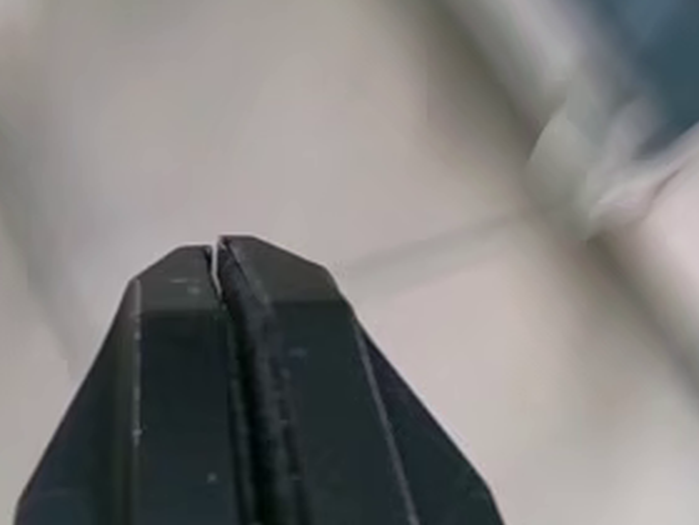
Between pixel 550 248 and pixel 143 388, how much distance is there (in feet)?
0.593

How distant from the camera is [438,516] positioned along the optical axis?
0.065m

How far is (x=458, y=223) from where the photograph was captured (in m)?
0.230

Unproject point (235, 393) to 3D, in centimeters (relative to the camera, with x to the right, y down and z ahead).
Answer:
(-0.8, 0.9, 7.1)

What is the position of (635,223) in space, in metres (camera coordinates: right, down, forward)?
(0.066, -0.009, 0.245)

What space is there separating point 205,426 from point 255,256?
21 mm

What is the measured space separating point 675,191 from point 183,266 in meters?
0.172

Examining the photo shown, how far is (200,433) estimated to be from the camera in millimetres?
66

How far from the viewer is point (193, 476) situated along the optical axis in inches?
2.50

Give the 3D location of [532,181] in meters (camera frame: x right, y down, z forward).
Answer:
(0.043, -0.020, 0.246)

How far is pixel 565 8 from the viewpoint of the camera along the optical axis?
0.241 m

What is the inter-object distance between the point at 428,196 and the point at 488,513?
0.545 feet

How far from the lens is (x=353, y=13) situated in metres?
0.249

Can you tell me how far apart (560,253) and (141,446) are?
0.186 meters

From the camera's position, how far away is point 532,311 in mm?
228

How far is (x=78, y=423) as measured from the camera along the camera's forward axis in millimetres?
71

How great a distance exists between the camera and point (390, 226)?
221 mm
